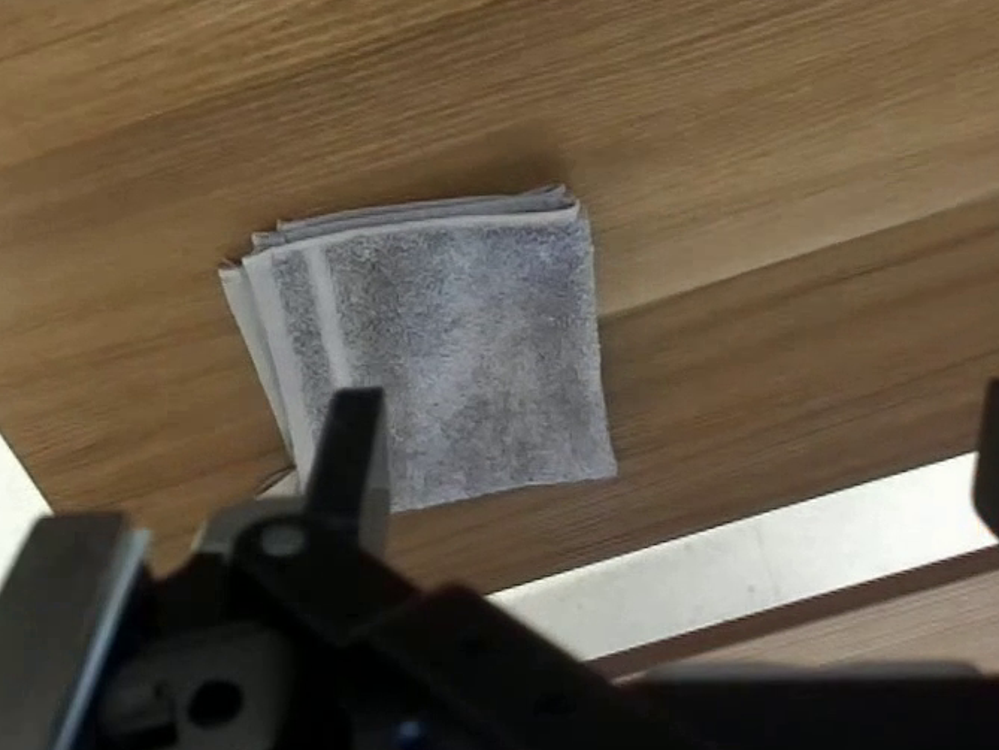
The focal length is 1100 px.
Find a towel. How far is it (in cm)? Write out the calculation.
Position in the image: (474, 348)
Opposite edges: (261, 380), (598, 327)
Span in the image = sqrt((598 - 261)^2 + (380 - 327)^2) = 341 px
Actual span: about 17.3 cm
Depth = focal length * actual span / span in the image = 1100 * 17.3 / 341 = 55.8 cm
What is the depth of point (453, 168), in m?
0.526
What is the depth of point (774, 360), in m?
0.592
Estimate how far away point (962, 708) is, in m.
0.092
